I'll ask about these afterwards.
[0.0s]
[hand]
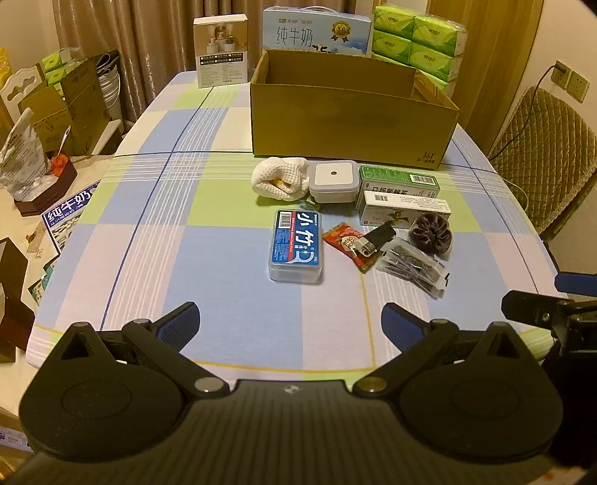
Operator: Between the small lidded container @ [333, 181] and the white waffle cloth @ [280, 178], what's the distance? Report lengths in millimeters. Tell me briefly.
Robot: 69 mm
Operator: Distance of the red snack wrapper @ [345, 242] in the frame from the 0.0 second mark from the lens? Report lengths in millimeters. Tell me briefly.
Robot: Approximately 324 mm.
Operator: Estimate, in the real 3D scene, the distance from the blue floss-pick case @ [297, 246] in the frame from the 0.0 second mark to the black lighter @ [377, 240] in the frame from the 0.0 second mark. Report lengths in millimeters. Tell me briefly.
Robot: Roughly 98 mm.
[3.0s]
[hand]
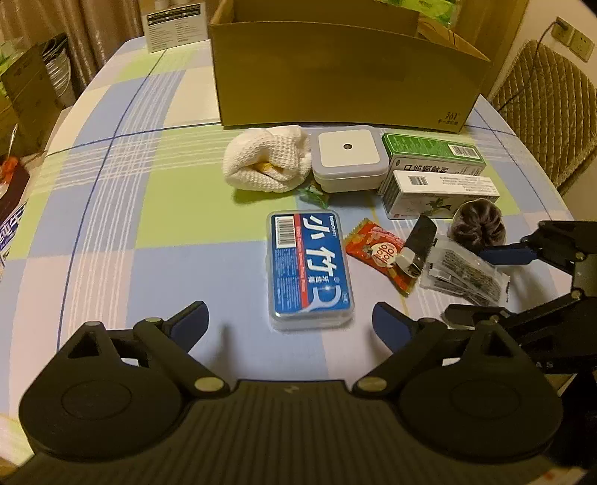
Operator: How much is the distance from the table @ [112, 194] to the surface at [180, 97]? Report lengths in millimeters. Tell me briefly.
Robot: Roughly 183 mm in a straight line.
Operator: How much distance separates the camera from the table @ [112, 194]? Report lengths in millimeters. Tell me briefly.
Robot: Somewhere near 245 mm.
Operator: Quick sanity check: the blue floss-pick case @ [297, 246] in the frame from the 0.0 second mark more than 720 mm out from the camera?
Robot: no
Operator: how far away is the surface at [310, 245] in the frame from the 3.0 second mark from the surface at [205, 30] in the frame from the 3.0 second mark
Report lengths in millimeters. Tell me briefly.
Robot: roughly 539 mm
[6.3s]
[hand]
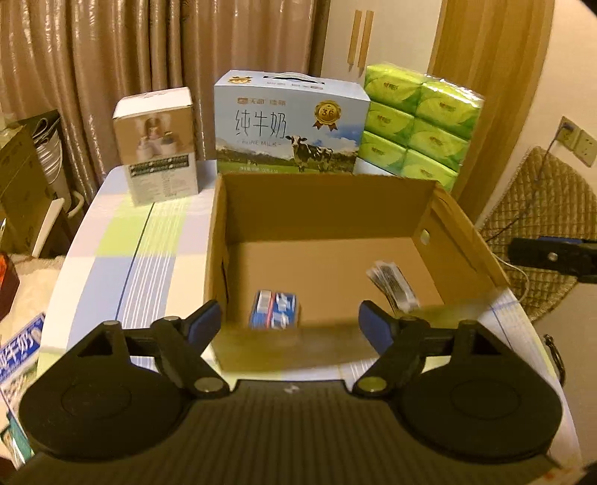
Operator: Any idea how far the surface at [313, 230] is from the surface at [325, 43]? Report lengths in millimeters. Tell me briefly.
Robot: About 1166 mm apart.
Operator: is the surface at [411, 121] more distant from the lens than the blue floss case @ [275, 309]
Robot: yes
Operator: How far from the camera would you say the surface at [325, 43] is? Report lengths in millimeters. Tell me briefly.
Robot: Maybe 1111 mm.
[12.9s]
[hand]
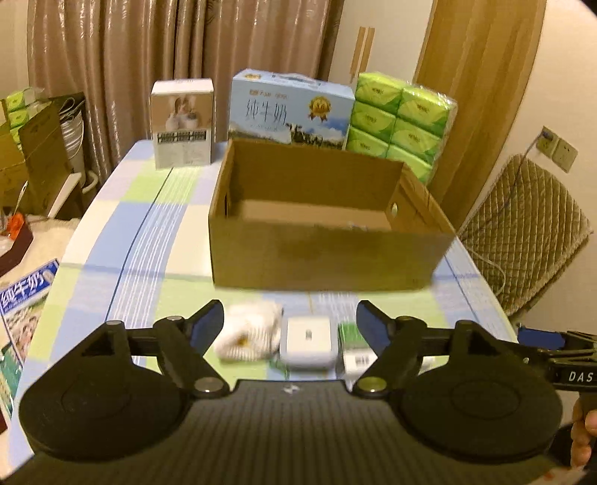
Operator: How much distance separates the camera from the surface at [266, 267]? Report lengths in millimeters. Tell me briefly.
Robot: Estimated at 355 mm.
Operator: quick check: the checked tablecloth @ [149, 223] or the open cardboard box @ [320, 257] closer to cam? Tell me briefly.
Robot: The open cardboard box, by the look of it.
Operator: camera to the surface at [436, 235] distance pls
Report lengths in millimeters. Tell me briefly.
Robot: About 338 mm from the camera.
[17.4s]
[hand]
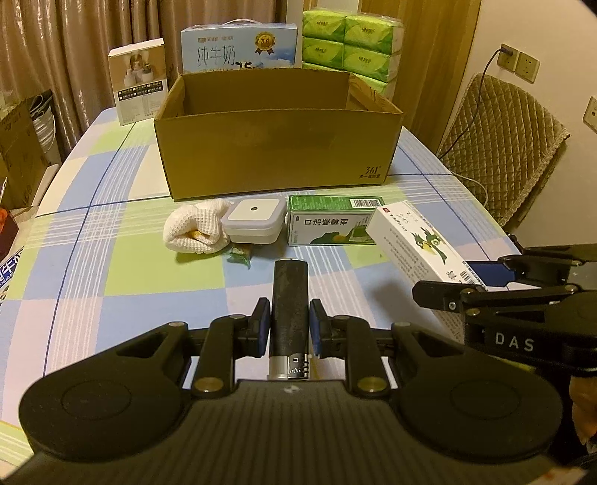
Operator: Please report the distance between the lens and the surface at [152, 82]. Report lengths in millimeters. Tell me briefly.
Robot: The depth is 502 mm.
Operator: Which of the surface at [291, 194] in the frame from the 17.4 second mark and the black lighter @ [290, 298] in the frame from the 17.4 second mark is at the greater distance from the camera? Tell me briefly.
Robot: I think the surface at [291, 194] in the frame from the 17.4 second mark.
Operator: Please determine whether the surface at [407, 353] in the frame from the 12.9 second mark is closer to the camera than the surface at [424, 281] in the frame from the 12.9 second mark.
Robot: yes
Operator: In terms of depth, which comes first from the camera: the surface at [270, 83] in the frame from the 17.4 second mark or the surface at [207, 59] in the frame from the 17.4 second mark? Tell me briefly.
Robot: The surface at [270, 83] in the frame from the 17.4 second mark, I think.
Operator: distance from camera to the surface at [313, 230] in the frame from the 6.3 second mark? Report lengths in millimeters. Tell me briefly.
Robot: Around 433 mm.
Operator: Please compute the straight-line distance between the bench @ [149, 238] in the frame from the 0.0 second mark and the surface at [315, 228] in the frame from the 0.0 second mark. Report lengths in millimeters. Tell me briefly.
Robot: About 211 mm apart.
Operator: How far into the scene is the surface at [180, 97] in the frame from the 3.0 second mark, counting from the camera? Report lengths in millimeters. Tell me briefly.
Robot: It's 339 mm away.
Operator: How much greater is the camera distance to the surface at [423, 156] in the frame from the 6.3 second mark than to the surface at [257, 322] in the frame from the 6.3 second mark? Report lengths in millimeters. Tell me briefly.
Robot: Just about 254 mm.
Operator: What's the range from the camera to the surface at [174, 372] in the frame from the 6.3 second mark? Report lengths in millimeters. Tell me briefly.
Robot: The depth is 66 mm.
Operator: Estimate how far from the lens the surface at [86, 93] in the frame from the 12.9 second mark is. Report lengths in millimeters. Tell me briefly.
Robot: It's about 1052 mm away.
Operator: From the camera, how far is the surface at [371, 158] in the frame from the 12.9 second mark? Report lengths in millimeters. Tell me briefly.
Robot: Roughly 487 mm from the viewpoint.
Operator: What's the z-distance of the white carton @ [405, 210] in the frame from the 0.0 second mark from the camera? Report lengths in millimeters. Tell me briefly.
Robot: 338 mm.
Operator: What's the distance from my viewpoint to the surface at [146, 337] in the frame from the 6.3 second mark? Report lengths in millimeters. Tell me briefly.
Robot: Approximately 84 mm.
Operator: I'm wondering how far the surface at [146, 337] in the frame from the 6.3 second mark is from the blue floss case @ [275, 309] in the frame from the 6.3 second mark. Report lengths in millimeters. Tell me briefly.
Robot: My estimate is 242 mm.
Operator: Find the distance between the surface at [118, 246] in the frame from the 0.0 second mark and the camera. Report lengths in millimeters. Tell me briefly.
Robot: I'd estimate 317 mm.
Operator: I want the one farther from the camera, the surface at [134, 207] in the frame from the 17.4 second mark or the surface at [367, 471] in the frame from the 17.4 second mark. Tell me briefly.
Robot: That's the surface at [134, 207] in the frame from the 17.4 second mark.
